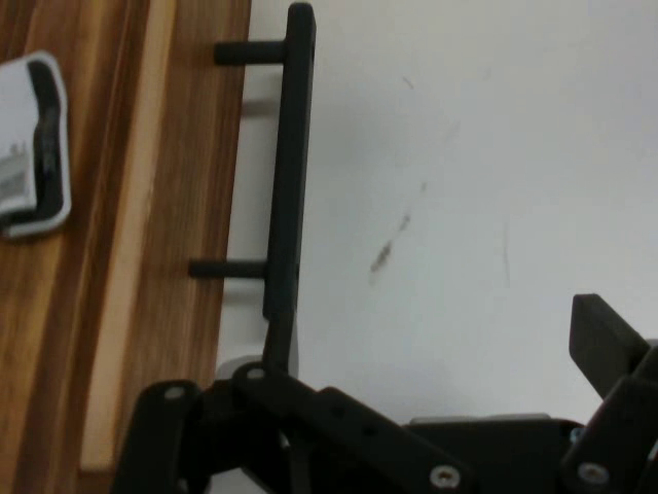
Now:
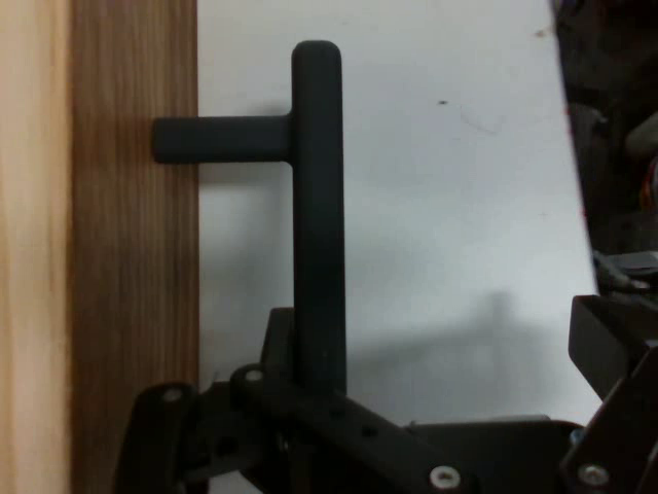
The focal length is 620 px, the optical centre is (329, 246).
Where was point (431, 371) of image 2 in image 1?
out of view
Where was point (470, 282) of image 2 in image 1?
out of view
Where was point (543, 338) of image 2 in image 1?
out of view
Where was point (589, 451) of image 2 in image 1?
on the gripper
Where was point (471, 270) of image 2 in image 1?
out of view
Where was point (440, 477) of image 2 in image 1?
on the gripper
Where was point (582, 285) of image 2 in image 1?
out of view
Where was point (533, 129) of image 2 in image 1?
out of view
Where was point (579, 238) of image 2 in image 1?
out of view
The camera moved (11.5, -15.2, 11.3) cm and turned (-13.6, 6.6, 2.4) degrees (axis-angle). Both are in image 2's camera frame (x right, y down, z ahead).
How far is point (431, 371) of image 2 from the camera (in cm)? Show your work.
Same point in image 1: out of view, so can't triangulate
Depth ≈ 23.0 cm
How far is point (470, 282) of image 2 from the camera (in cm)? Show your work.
Same point in image 1: out of view, so can't triangulate
Depth ≈ 23.1 cm
